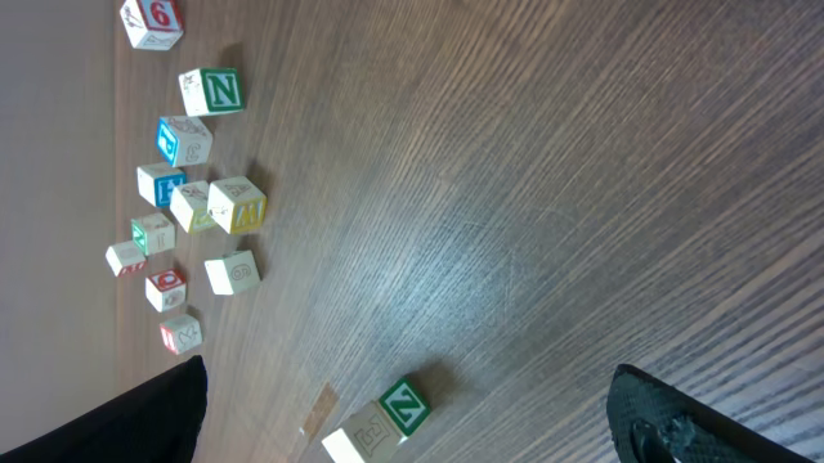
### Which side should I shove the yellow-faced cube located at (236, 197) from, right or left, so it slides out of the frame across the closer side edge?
right

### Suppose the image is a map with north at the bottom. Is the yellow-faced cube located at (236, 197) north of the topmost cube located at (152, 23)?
yes

